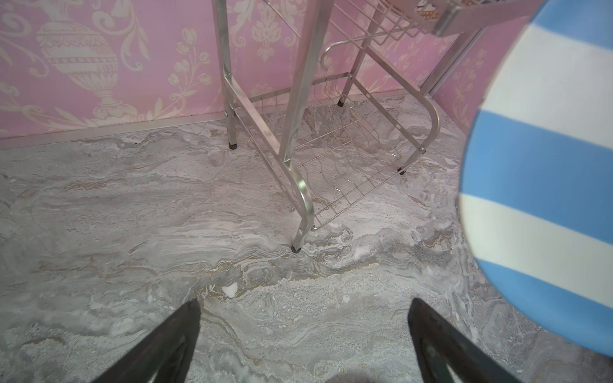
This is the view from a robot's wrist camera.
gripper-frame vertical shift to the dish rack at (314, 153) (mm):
62 down
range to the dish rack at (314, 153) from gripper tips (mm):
400
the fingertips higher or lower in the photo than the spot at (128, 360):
higher
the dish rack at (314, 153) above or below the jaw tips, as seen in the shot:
above
